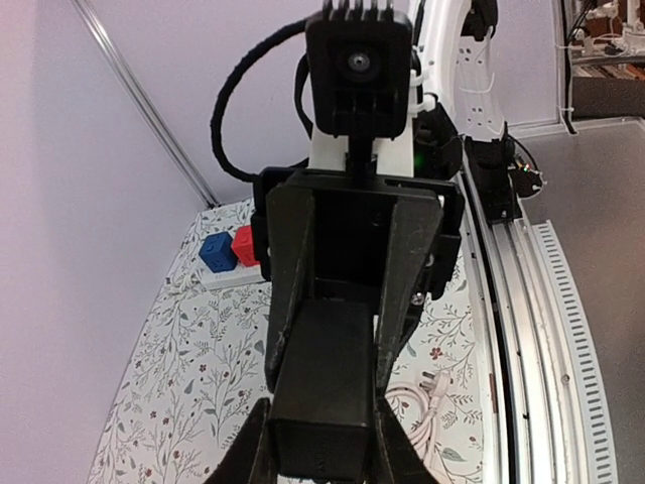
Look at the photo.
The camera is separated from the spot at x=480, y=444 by 341 mm.
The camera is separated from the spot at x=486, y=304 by 473 mm.
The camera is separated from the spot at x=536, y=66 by 600 mm.
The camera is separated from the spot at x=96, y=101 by 668 mm.
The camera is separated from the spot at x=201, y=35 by 676 mm.
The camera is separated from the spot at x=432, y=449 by 361 mm.
